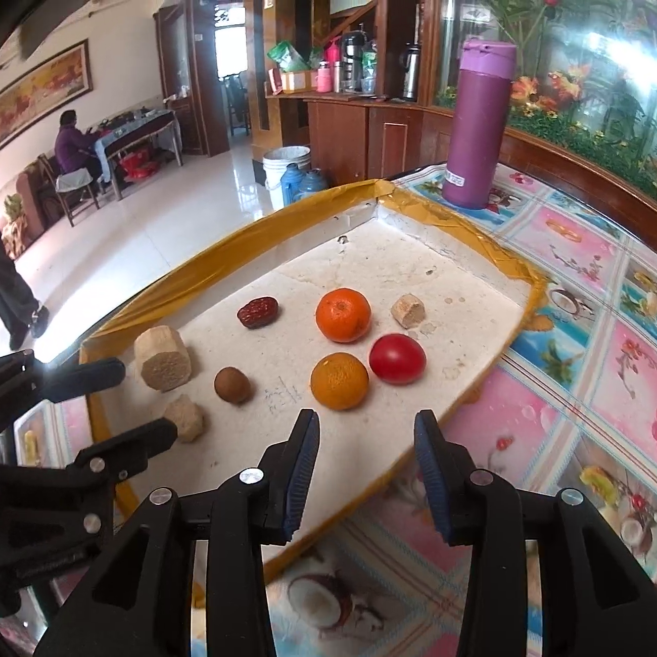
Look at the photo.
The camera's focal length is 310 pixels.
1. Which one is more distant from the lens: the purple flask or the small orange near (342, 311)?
the purple flask
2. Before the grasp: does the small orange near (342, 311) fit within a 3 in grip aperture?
yes
